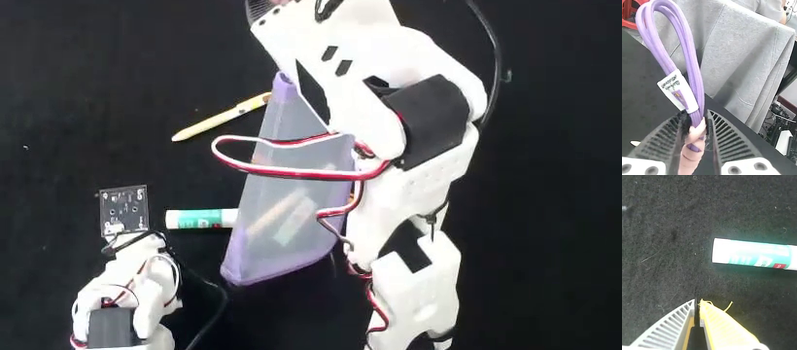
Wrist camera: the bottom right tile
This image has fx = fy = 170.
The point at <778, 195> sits 14.7 cm from the camera.
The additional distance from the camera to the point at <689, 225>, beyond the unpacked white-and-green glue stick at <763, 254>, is 2.2 cm.
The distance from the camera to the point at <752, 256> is 11.7 cm.
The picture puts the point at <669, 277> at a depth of 13.0 cm.
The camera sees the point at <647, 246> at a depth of 13.4 cm.
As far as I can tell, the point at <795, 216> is 14.6 cm from the camera.
